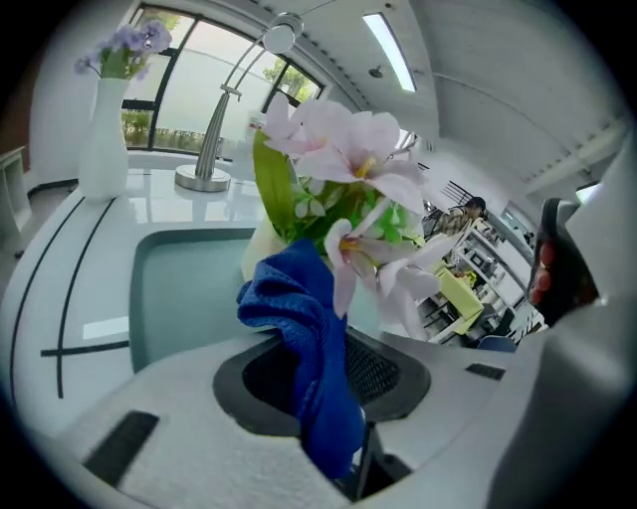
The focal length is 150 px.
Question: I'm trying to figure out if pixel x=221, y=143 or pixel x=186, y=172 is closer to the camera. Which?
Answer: pixel x=186, y=172

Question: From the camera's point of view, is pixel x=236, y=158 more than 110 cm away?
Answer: yes

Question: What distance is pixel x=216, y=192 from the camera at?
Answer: 31.8 cm

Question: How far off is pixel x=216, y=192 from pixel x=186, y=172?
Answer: 9.6 cm

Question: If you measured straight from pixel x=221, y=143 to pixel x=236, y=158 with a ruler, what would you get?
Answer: 69.4 cm

